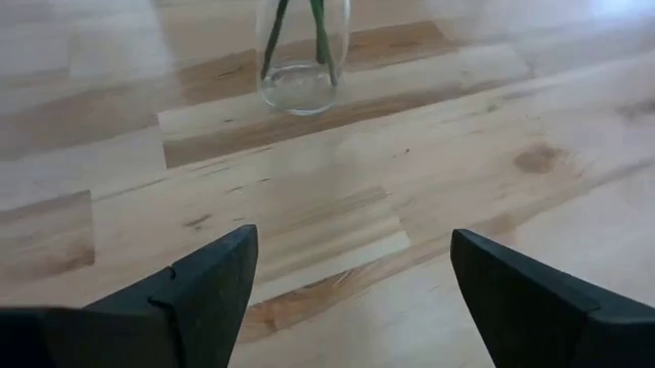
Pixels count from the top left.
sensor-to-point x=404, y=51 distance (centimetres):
26
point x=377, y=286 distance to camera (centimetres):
17
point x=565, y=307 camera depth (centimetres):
6
